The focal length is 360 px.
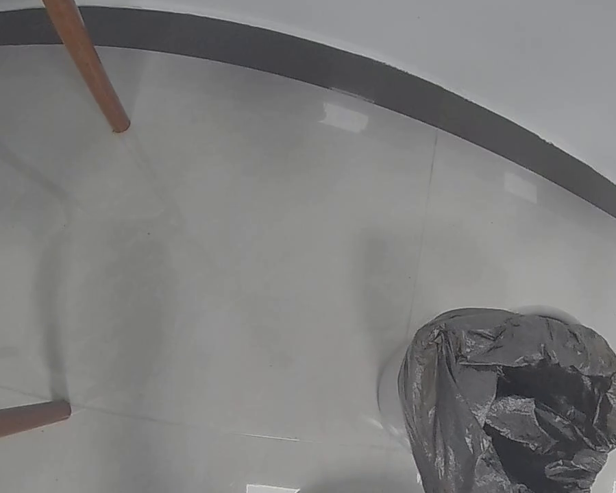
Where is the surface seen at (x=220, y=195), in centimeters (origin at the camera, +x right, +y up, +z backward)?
(-12.3, 7.3, -51.5)

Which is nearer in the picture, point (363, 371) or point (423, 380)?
point (423, 380)

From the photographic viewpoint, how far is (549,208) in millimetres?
595

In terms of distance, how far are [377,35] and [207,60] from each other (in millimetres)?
272

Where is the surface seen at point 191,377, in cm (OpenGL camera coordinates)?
(-15.8, -16.3, -44.6)

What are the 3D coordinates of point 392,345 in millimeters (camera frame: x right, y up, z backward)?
(120, -140, -488)

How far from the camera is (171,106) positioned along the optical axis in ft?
1.778

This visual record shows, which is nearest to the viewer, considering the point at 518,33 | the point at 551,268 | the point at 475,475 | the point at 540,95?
the point at 475,475

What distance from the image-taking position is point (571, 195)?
612 mm

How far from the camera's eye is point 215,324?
0.468 meters

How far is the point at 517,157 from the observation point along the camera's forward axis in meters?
0.591

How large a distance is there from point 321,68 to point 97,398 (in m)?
0.561

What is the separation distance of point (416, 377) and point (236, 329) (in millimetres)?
279

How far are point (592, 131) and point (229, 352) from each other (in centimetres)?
64.7

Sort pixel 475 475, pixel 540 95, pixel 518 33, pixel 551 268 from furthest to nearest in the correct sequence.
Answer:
1. pixel 551 268
2. pixel 540 95
3. pixel 518 33
4. pixel 475 475

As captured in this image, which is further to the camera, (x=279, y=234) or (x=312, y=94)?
(x=312, y=94)

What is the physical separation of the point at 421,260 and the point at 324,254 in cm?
15.0

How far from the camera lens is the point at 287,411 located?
44.7cm

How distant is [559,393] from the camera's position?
0.945 feet

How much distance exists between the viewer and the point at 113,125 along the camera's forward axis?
0.506 metres

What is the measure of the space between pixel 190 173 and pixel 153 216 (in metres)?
0.079

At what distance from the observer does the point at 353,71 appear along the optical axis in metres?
0.535

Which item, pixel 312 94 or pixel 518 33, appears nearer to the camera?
pixel 518 33
